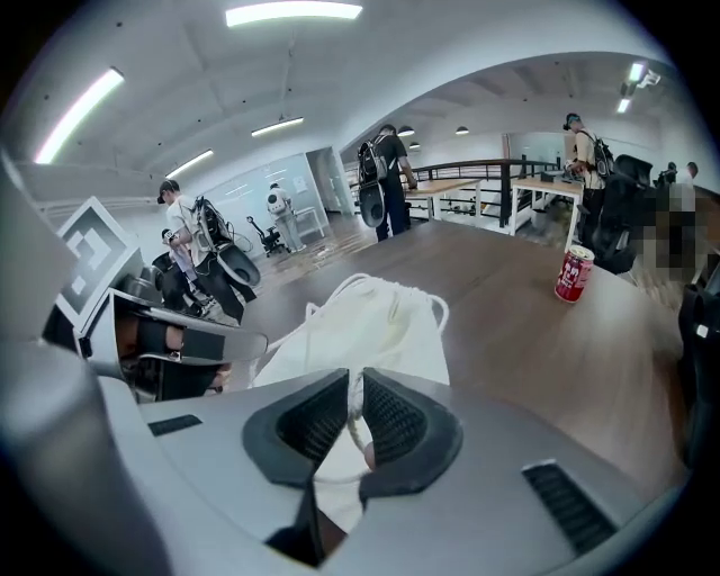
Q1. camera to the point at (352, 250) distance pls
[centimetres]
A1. ~269.7 centimetres

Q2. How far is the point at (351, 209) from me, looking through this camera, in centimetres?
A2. ~534.7 centimetres

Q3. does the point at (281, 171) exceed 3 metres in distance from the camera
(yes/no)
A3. yes

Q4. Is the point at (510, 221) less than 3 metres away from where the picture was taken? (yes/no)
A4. yes

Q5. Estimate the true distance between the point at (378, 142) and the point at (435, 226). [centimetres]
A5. ~143.4 centimetres

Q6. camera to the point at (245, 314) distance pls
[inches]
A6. ~17.0 inches

